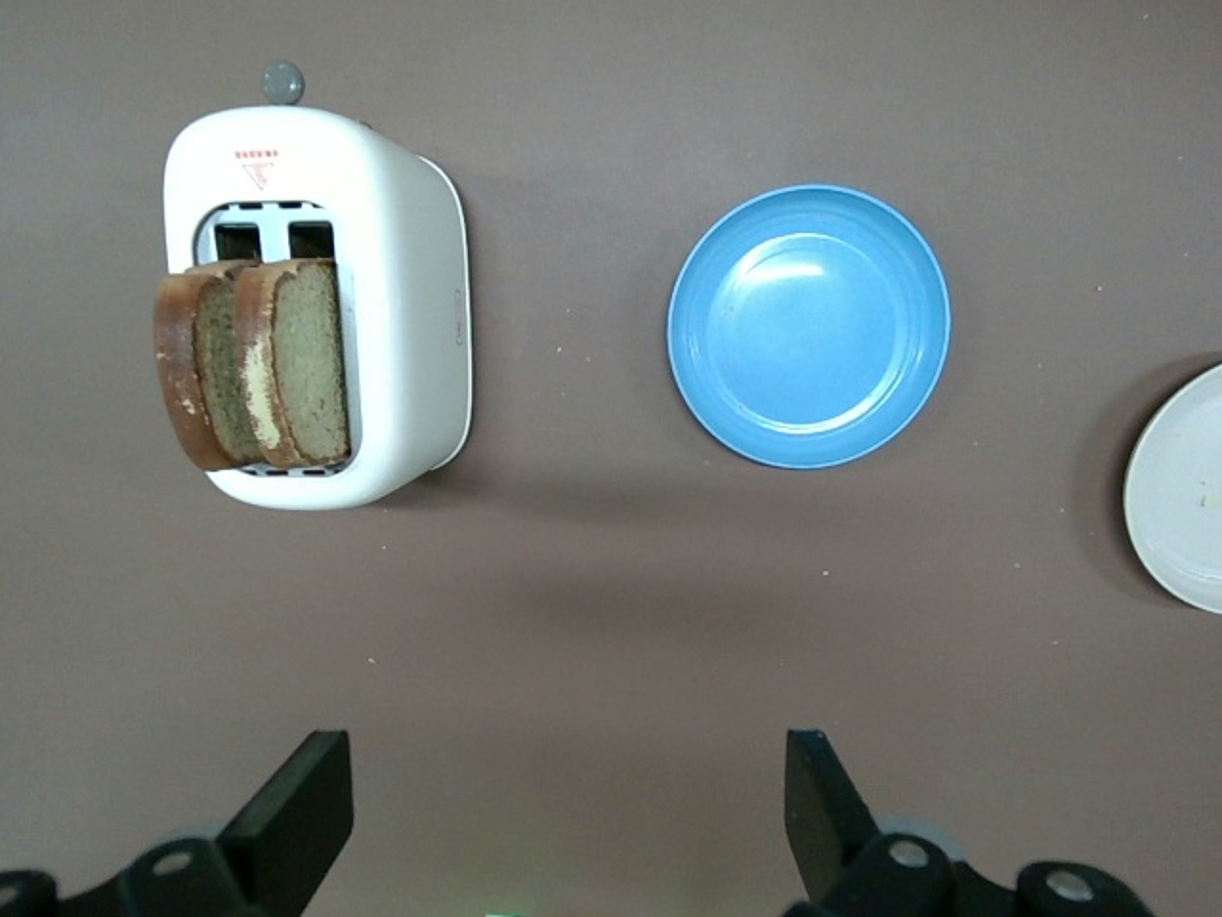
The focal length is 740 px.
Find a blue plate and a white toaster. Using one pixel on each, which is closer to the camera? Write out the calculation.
Blue plate: at (808, 325), depth ≈ 53.9 cm
White toaster: at (413, 306), depth ≈ 43.0 cm
Comparison: 43.0 < 53.9
Closer: white toaster
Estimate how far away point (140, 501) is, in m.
0.605
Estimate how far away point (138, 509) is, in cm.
60.6
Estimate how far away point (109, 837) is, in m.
0.672
